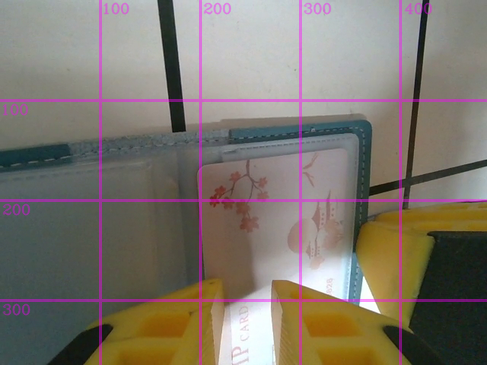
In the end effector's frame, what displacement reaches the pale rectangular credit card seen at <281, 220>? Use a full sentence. In the tool frame, the pale rectangular credit card seen at <281, 220> is offset from the fingertips by 12 mm right, 14 mm up and 20 mm forward.
